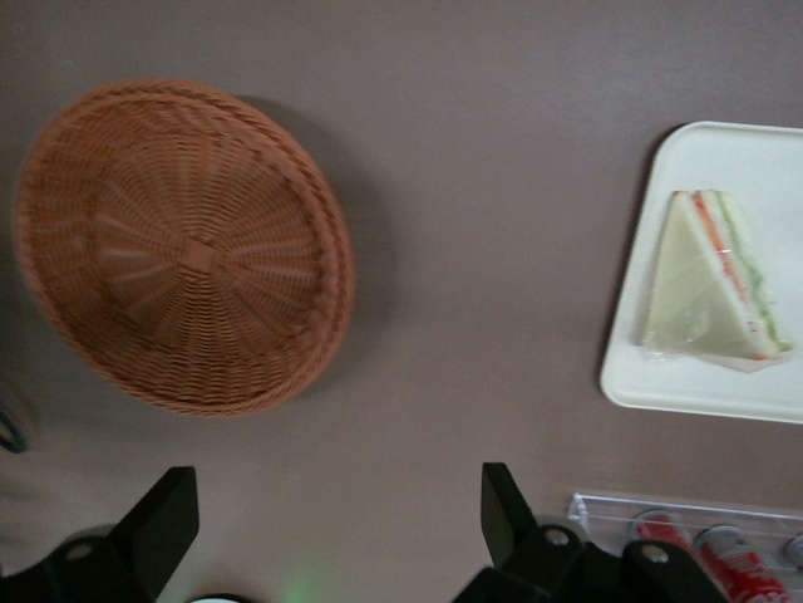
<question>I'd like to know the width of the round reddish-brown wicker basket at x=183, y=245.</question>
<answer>289mm</answer>
